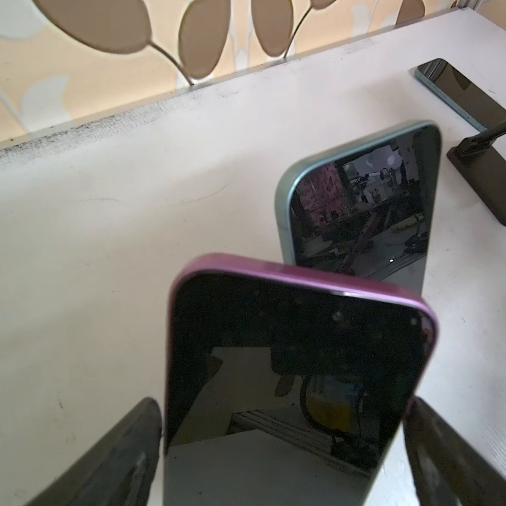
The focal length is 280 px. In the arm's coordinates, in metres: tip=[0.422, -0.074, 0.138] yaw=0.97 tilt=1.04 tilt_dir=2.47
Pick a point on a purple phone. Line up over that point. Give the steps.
Purple phone: at (296, 373)
Where the gripper would land: (284, 410)
Gap right in the picture: about 0.000 m
Gap up in the picture: about 0.006 m
Picture right, in the arm's axes = (cos(yaw), sin(yaw)) = (cos(0.97), sin(0.97)) = (0.565, 0.825)
Picture up, in the arm's axes = (-sin(yaw), cos(yaw)) = (-0.825, 0.565)
Move = gap right * picture right + gap up * picture up = 0.000 * (0.565, 0.825) + 0.006 * (-0.825, 0.565) = (-0.005, 0.003) m
Target = tip + move = (0.422, -0.074) + (-0.005, 0.003) = (0.417, -0.071) m
Distance to move = sqrt((-0.005)^2 + 0.003^2) = 0.006 m
Lined up before the move (within 0.02 m)? 0.006 < 0.02, so yes
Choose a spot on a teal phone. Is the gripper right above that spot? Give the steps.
Teal phone: at (362, 205)
Where the gripper would land: (284, 410)
Gap right in the picture: about 0.022 m
Gap up in the picture: about 0.054 m
Picture right, in the arm's axes = (cos(yaw), sin(yaw)) = (cos(0.97), sin(0.97)) = (0.565, 0.825)
Picture up, in the arm's axes = (-sin(yaw), cos(yaw)) = (-0.825, 0.565)
Move = gap right * picture right + gap up * picture up = 0.022 * (0.565, 0.825) + 0.054 * (-0.825, 0.565) = (-0.032, 0.049) m
Target = tip + move = (0.422, -0.074) + (-0.032, 0.049) = (0.390, -0.025) m
Distance to move = sqrt((-0.032)^2 + 0.049^2) = 0.059 m
Lined up (within 0.02 m)? 0.059 >= 0.02, so no
